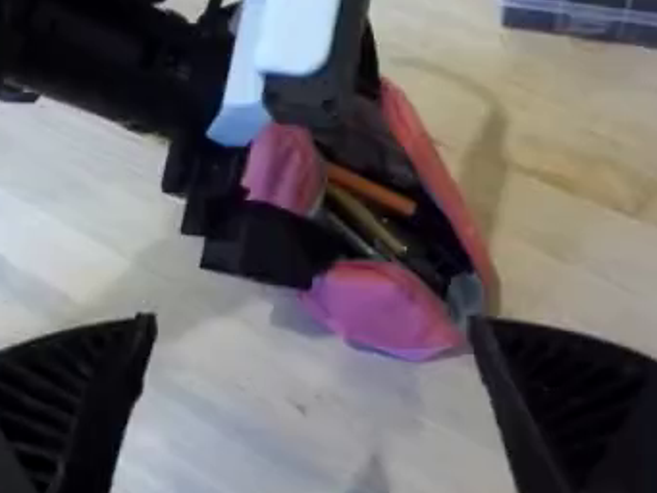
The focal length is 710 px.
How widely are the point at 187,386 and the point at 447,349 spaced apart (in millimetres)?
179

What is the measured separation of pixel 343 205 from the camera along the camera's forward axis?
42.2 centimetres

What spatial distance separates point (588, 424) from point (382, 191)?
29.5cm

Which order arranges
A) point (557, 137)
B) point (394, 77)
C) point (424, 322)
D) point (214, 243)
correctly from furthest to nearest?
point (394, 77) > point (557, 137) > point (424, 322) > point (214, 243)

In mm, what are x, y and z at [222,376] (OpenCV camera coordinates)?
(-72, 89, 475)

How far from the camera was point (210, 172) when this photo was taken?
1.152ft

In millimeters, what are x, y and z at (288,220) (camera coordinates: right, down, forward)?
(-22, -14, 380)

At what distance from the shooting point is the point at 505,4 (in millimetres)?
513

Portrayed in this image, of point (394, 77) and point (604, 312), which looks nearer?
point (604, 312)

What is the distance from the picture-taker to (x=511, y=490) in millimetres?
416

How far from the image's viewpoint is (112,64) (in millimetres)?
293

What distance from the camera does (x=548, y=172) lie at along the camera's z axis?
48.7cm

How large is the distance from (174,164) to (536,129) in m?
0.265

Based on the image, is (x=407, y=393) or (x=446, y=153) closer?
(x=407, y=393)

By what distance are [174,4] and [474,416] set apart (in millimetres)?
422

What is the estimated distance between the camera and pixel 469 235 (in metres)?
0.400

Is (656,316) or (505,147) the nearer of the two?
(656,316)

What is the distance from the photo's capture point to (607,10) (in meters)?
0.487

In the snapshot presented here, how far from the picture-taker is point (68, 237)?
21.33 inches

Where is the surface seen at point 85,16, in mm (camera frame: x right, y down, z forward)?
(-97, -92, 281)

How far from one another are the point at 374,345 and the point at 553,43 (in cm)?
26.4

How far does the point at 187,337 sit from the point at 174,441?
7.2cm

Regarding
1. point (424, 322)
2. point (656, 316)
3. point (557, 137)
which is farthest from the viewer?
point (557, 137)
